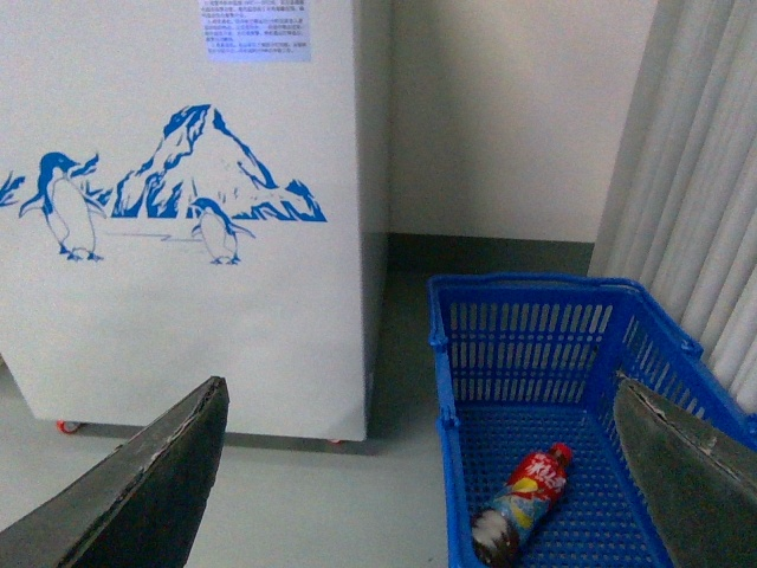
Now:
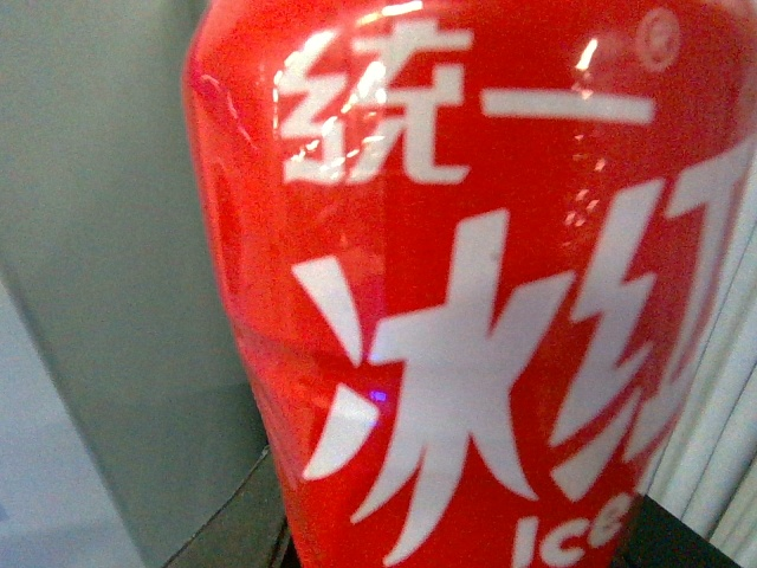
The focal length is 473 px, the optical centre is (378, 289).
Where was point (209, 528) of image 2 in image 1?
on the gripper
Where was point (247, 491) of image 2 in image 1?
on the gripper
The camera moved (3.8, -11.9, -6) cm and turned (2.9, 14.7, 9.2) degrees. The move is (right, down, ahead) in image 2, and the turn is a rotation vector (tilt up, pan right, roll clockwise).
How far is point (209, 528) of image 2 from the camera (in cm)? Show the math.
In image 1: it moves with the camera, so can't triangulate
Depth: about 6.6 cm
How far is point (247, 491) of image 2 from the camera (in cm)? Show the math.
In image 1: it moves with the camera, so can't triangulate
Depth: about 7.3 cm
